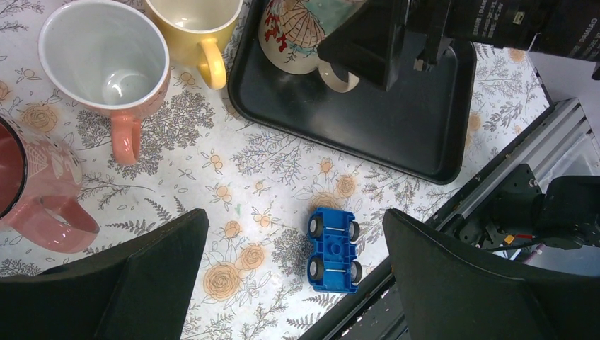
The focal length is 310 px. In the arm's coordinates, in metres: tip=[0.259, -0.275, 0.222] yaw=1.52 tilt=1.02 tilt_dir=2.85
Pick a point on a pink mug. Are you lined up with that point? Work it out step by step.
Pink mug: pixel (40, 166)
Spot straight below the gripper: (230, 206)
Gap right in the image ≈ -0.143 m
Gap up in the image ≈ 0.028 m
Image right, in the arm's axes = (cos(yaw), sin(yaw)) = (cos(1.52), sin(1.52)) = (0.051, 0.999)
Image up, in the arm's axes = (-sin(yaw), cos(yaw)) = (-0.999, 0.051)
Move = gap right × image right + gap up × image up = -0.143 × (0.051, 0.999) + 0.028 × (-0.999, 0.051) = (-0.035, -0.141) m
Target = tip + move = (0.259, -0.275) + (-0.035, -0.141) = (0.224, -0.416) m
Distance to move = √((-0.035)² + (-0.141)²) = 0.145 m
Lined up (within 0.02 m)? 0.145 ≥ 0.02, so no
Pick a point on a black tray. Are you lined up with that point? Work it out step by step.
Black tray: pixel (398, 127)
Spot straight below the gripper: (230, 206)
Gap right in the image ≈ 0.232 m
Gap up in the image ≈ 0.113 m
Image right, in the arm's axes = (cos(yaw), sin(yaw)) = (cos(1.52), sin(1.52)) = (0.051, 0.999)
Image up, in the arm's axes = (-sin(yaw), cos(yaw)) = (-0.999, 0.051)
Move = gap right × image right + gap up × image up = 0.232 × (0.051, 0.999) + 0.113 × (-0.999, 0.051) = (-0.101, 0.238) m
Target = tip + move = (0.259, -0.275) + (-0.101, 0.238) = (0.158, -0.037) m
Distance to move = √((-0.101)² + 0.238²) = 0.259 m
Lined up (within 0.02 m)? 0.259 ≥ 0.02, so no
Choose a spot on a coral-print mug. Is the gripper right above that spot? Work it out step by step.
Coral-print mug: pixel (298, 21)
Spot straight below the gripper: (230, 206)
Gap right in the image ≈ 0.046 m
Gap up in the image ≈ 0.181 m
Image right, in the arm's axes = (cos(yaw), sin(yaw)) = (cos(1.52), sin(1.52)) = (0.051, 0.999)
Image up, in the arm's axes = (-sin(yaw), cos(yaw)) = (-0.999, 0.051)
Move = gap right × image right + gap up × image up = 0.046 × (0.051, 0.999) + 0.181 × (-0.999, 0.051) = (-0.178, 0.055) m
Target = tip + move = (0.259, -0.275) + (-0.178, 0.055) = (0.081, -0.220) m
Distance to move = √((-0.178)² + 0.055²) = 0.186 m
Lined up (within 0.02 m)? 0.186 ≥ 0.02, so no
